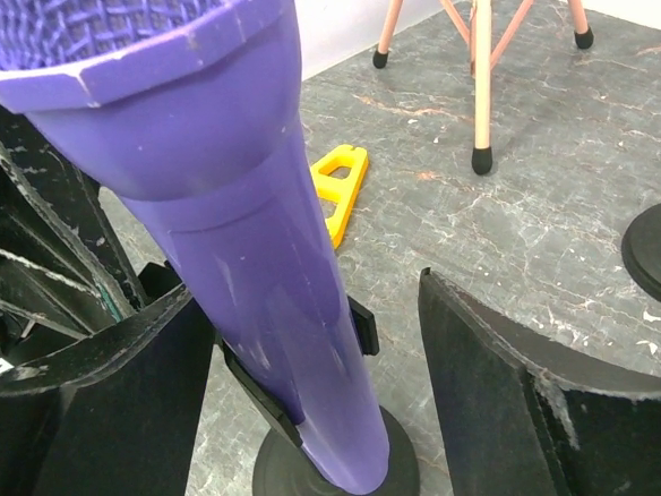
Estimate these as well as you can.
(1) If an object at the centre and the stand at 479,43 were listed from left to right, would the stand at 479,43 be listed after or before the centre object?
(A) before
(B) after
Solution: B
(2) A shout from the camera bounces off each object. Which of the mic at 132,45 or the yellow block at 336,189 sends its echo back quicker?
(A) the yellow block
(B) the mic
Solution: B
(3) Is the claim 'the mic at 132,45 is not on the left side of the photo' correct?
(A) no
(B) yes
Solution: A
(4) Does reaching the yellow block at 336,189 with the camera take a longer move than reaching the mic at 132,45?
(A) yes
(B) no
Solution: A
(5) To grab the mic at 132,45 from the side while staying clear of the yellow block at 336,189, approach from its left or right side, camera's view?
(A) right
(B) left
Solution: B
